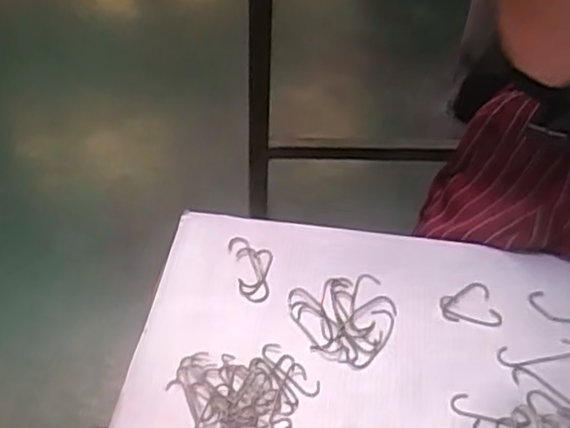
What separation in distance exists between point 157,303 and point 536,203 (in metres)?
0.252

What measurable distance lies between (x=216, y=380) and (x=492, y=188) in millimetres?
231

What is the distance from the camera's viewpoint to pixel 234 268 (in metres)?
0.446

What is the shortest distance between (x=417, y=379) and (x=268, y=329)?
0.091m

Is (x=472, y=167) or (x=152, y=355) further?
(x=472, y=167)

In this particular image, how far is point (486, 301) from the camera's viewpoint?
432mm

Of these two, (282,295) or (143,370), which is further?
(282,295)

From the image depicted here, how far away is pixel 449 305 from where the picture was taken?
16.82 inches

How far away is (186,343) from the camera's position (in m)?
0.398

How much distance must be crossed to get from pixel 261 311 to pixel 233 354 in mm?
41

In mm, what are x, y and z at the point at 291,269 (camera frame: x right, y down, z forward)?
(4, 37, 446)

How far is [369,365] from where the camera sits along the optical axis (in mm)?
395

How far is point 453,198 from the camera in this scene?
0.497m

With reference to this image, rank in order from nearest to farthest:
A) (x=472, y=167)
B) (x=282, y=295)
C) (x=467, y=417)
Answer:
(x=467, y=417) → (x=282, y=295) → (x=472, y=167)

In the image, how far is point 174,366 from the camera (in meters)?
0.386

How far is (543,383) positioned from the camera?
39.2 centimetres

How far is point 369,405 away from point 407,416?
0.069ft

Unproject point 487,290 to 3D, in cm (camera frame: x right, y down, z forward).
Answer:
(12.9, 4.9, 43.6)

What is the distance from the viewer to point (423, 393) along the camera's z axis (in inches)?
15.09

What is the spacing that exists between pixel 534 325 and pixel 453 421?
3.54 inches

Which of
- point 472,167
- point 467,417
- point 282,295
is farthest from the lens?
point 472,167

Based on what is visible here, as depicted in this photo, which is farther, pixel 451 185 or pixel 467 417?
pixel 451 185

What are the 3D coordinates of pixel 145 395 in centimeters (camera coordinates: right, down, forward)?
(-7.9, 10.2, 37.2)
